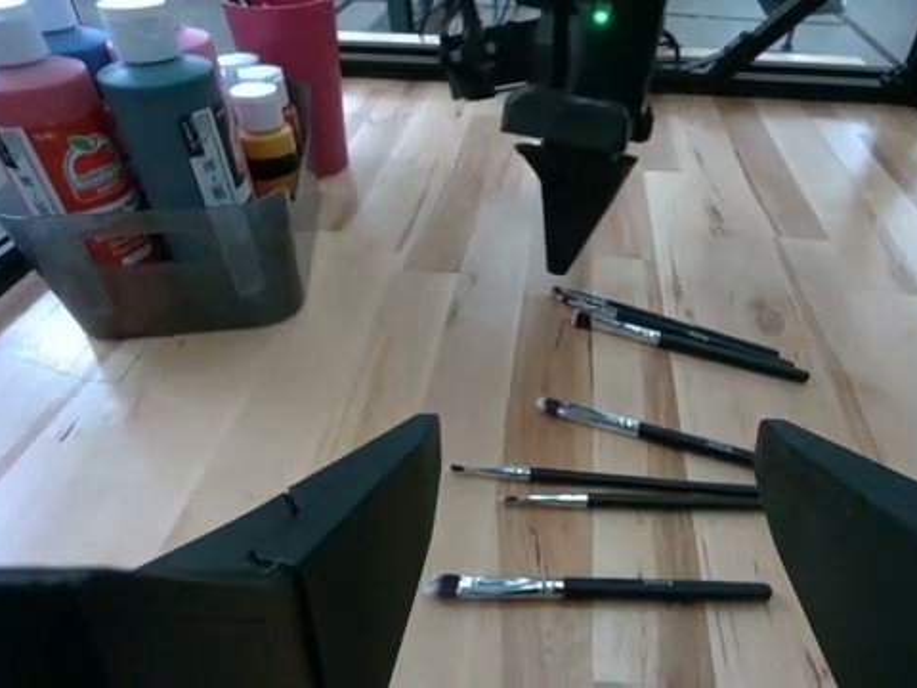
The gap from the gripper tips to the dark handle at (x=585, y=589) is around 15.4 centimetres.
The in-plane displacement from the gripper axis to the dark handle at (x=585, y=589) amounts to 0.6 centimetres right and 11.6 centimetres down.
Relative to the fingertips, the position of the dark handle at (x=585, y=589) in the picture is lower.
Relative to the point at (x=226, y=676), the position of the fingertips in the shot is higher.
